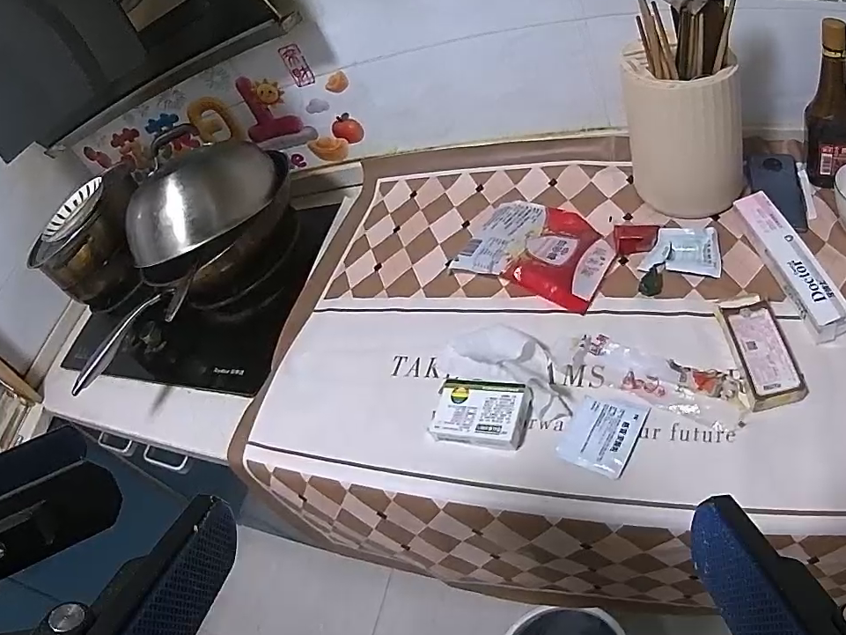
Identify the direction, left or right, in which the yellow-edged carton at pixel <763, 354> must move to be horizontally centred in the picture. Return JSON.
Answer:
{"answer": "left"}
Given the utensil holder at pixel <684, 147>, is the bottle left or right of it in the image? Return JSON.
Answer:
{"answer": "right"}
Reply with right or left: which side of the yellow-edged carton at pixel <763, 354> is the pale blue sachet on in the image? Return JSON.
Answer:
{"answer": "left"}
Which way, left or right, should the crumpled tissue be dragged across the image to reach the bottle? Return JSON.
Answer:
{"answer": "right"}
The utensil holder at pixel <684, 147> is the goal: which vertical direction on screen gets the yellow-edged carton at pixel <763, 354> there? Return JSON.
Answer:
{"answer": "up"}
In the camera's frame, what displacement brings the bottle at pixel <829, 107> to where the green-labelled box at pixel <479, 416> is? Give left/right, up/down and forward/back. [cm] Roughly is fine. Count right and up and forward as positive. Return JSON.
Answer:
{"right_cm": -47, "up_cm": -39, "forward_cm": 5}
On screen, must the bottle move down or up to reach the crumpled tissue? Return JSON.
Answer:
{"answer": "down"}
